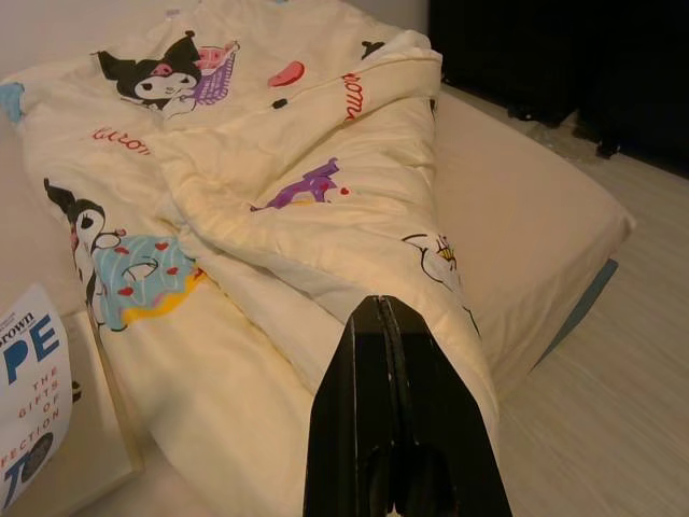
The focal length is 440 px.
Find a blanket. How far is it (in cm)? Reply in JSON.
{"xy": [230, 161], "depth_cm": 50.9}
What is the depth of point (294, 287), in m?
0.395
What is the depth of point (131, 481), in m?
0.368
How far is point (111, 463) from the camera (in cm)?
37.2
